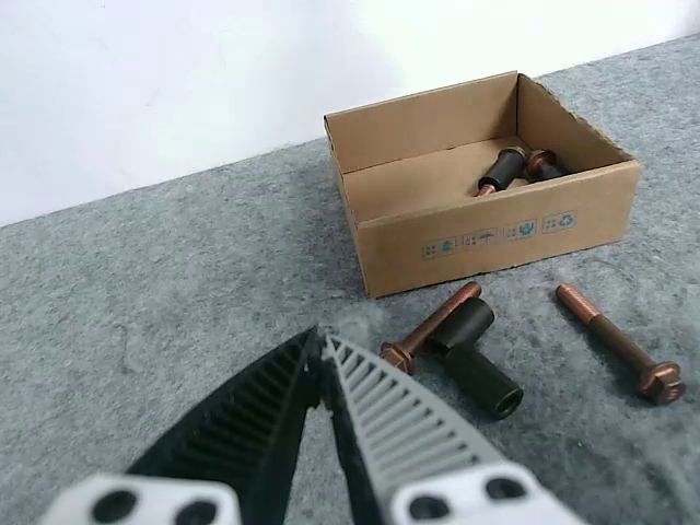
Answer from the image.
d_depth(the white wall at pixel (219, 78), the bolt at pixel (432, 327)) (inches)	6
distance from camera to the spot at pixel (607, 317) (inches)	10
measured depth of the spot at pixel (165, 209) (inches)	16
